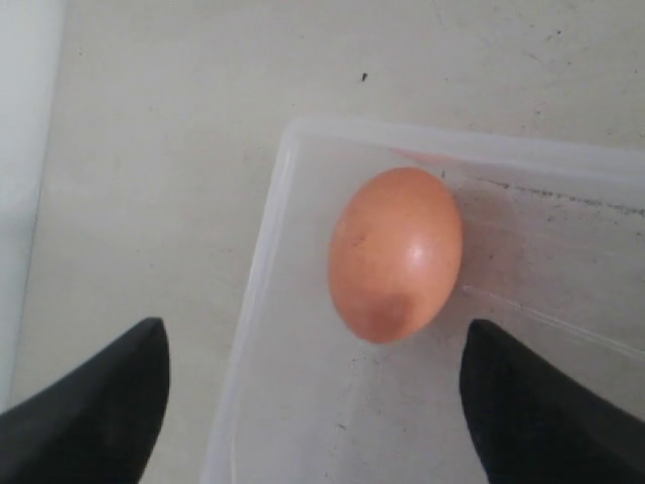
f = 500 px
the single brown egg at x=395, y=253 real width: 4.2 centimetres.
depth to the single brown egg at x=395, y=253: 14.0 centimetres.
